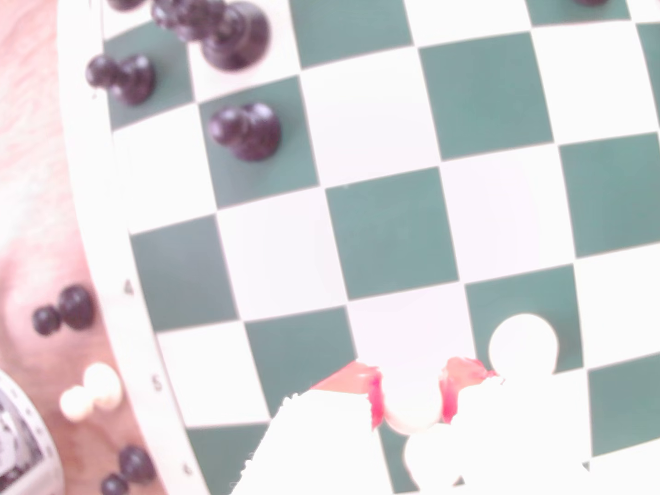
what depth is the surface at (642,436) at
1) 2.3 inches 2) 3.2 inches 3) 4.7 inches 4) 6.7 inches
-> 4
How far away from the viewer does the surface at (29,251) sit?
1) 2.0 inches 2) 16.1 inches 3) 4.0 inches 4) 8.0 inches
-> 4
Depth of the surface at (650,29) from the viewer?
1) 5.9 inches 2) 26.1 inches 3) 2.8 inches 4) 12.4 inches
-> 1
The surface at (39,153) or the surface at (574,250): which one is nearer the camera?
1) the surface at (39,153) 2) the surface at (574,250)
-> 2
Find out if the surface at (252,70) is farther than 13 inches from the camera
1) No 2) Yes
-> 1
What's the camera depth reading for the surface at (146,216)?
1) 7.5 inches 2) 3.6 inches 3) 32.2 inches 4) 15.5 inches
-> 1
